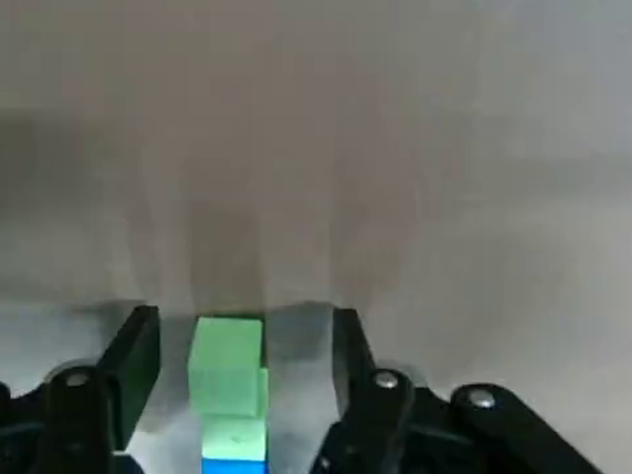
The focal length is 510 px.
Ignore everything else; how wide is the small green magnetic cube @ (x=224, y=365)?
~1.9 centimeters

